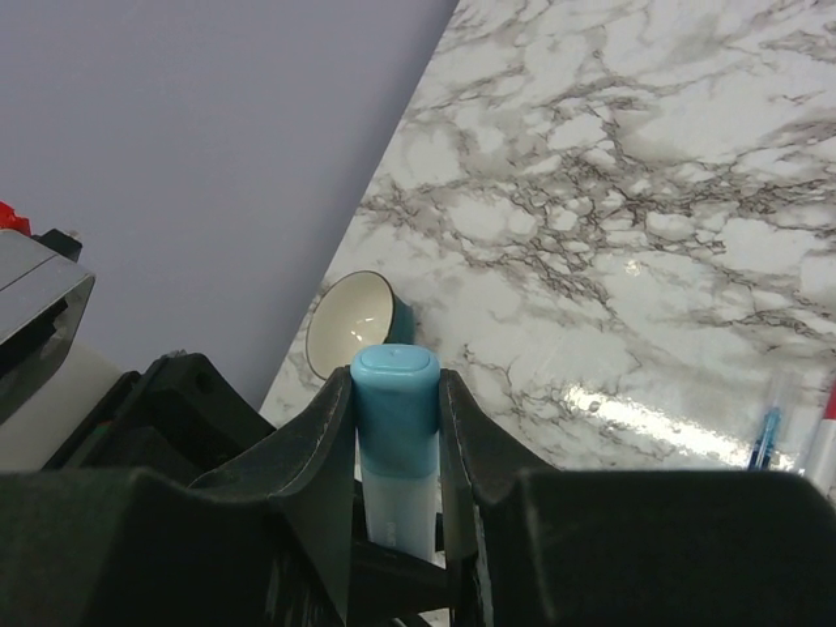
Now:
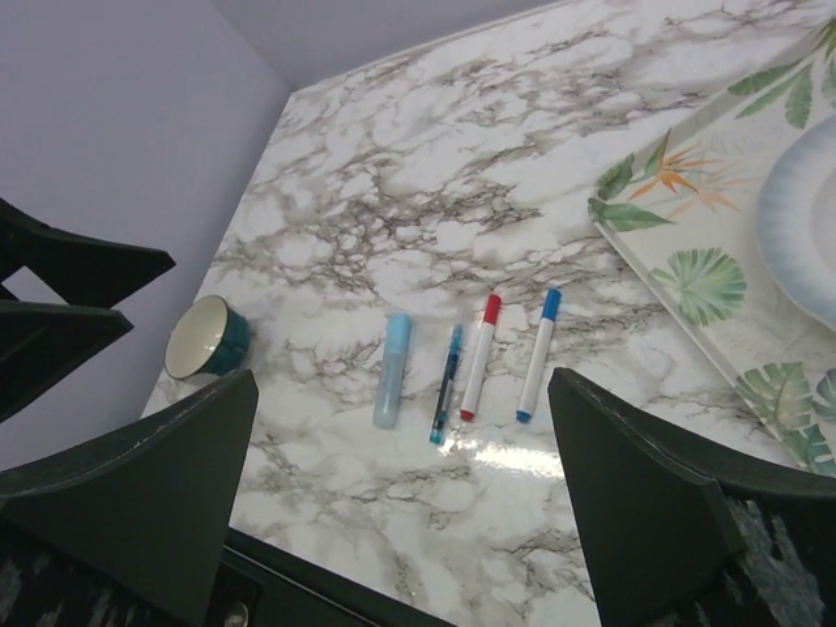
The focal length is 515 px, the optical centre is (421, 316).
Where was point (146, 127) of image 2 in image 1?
[293, 24]
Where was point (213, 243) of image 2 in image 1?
[361, 182]
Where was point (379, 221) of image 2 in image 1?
[616, 196]
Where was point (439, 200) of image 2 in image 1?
[729, 180]
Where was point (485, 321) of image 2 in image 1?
[830, 417]
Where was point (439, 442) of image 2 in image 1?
hidden
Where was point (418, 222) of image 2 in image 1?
[688, 211]
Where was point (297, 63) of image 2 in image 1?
out of view
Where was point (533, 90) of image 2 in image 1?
out of view
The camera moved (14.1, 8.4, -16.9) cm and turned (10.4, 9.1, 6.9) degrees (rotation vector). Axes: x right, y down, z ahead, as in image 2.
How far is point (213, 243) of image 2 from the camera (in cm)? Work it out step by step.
In image 1: (361, 182)
Lens distortion: small
Without the rotation = (361, 182) rotated by (-10.4, -9.1, -6.9) degrees = (268, 289)
Parallax in x = 268 - 213 = 55 px
Pixels from centre = 268 - 421 = -153 px
Depth = (focal length * move right - pixels from centre * move ahead) / parallax = (515 * 14.1 - (-153) * (-16.9)) / 55 = (7261.5 - 2585.7) / 55 = 4675.8 / 55 = 85.0 cm
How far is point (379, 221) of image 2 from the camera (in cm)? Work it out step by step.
In image 1: (616, 196)
Lens distortion: small
Without the rotation = (616, 196) rotated by (-10.4, -9.1, -6.9) degrees = (514, 278)
Parallax in x = 514 - 379 = 135 px
Pixels from centre = 514 - 421 = 93 px
Depth = (focal length * move right - pixels from centre * move ahead) / parallax = (515 * 14.1 - 93 * (-16.9)) / 135 = (7261.5 - (-1571.7)) / 135 = 8833.2 / 135 = 65.4 cm
